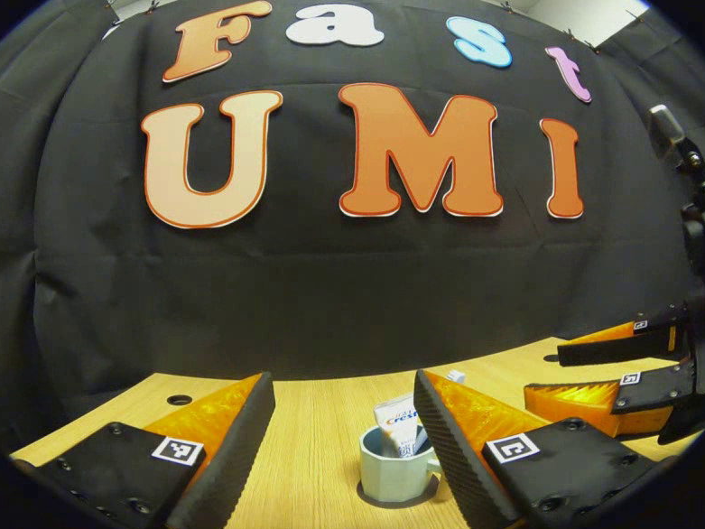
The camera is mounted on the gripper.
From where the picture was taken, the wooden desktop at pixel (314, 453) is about 0.359 m away.
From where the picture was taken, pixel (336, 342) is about 0.584 m away.
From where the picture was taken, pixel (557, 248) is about 0.636 m away.
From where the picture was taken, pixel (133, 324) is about 0.493 m away.
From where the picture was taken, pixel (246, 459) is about 0.081 m away.
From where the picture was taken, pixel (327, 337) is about 0.579 m away.
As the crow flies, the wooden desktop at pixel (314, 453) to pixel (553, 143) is 0.941 m.
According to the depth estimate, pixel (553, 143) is 0.571 m from the camera.
